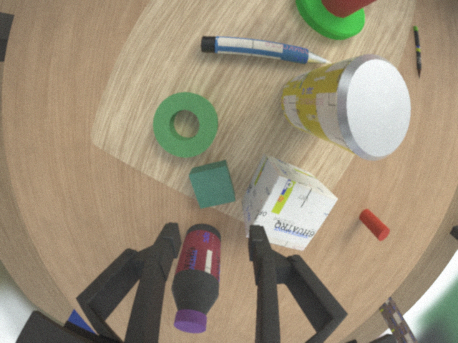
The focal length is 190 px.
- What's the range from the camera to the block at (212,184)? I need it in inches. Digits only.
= 8.0
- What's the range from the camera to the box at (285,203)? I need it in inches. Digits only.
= 6.2
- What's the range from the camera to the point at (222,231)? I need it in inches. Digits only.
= 10.1
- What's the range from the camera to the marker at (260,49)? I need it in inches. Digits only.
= 6.3
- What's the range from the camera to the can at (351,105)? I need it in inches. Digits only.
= 3.2
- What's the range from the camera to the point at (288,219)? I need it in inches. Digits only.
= 6.5
